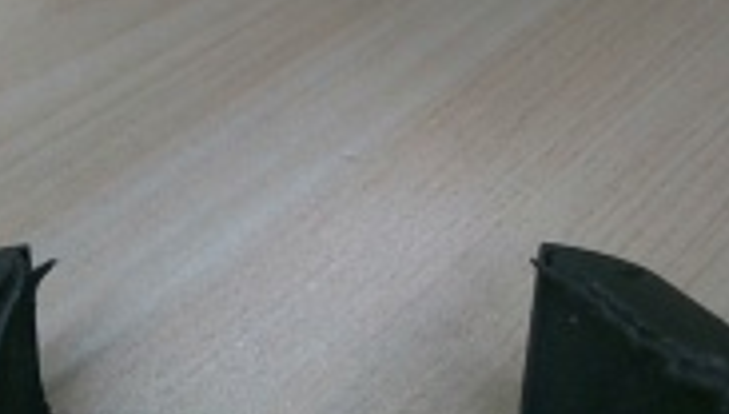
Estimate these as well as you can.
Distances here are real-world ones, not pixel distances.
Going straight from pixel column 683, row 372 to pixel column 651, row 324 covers 0.3 inches.
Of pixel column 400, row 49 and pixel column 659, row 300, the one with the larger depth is pixel column 400, row 49.
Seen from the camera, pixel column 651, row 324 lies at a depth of 3.0 inches.
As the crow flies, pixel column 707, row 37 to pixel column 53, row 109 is 4.1 inches.
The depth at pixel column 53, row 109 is 4.9 inches.
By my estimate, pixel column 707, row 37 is 6.0 inches from the camera.
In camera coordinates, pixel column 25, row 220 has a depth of 4.5 inches.
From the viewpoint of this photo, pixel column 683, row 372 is 2.7 inches away.
